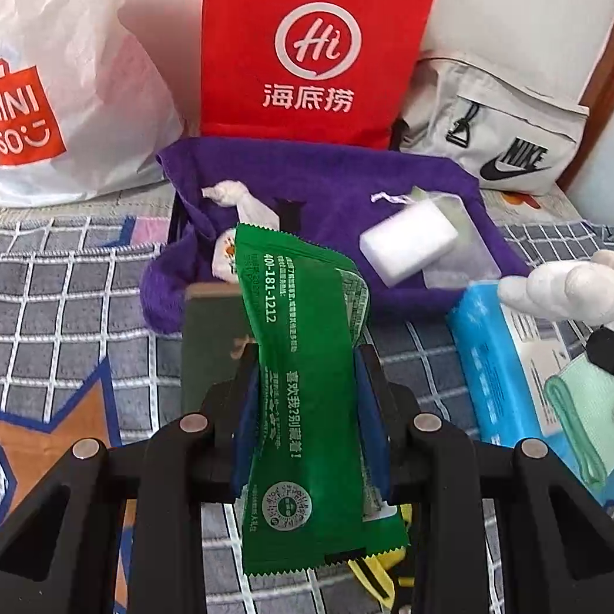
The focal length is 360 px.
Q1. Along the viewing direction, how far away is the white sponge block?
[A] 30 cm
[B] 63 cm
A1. A

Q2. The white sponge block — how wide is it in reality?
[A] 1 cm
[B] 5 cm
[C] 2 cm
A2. B

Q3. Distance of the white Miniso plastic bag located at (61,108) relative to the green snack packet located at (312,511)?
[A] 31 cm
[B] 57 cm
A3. A

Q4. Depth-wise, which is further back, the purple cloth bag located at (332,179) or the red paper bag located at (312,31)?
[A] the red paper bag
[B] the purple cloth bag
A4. B

